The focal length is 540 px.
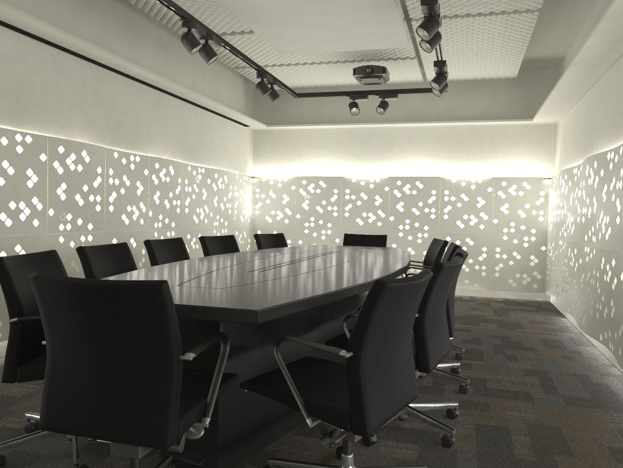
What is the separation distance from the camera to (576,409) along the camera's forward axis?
266 cm

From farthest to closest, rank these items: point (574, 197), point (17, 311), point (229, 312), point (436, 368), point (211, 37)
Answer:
point (574, 197) > point (211, 37) > point (436, 368) > point (17, 311) > point (229, 312)

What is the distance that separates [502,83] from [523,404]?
4.55 meters

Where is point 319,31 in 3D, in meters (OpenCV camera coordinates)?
(0.06, -1.35, 3.62)

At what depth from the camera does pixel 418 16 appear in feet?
13.9

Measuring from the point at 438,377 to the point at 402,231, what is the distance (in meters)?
3.51

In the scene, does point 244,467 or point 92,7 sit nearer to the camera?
point 244,467

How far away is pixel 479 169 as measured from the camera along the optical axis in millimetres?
6373

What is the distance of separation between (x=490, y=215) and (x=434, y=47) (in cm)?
353

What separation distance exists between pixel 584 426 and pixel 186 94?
414cm

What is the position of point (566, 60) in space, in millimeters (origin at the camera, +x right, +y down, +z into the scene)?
(2666, -1808, 5636)

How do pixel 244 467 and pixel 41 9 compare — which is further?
pixel 41 9

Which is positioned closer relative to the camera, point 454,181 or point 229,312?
point 229,312

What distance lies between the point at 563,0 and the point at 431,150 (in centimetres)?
246

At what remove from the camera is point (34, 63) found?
3.53m

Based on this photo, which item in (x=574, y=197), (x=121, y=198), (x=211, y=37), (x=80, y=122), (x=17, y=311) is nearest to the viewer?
(x=17, y=311)

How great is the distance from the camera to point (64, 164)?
372 centimetres

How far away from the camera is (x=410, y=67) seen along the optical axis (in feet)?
18.5

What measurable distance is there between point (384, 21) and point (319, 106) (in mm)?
3520

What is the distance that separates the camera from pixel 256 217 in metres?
7.01

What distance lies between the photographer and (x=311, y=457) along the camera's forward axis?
6.77 ft

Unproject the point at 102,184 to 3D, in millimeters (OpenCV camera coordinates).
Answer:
(-1601, -380, 4134)

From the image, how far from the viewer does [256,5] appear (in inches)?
125
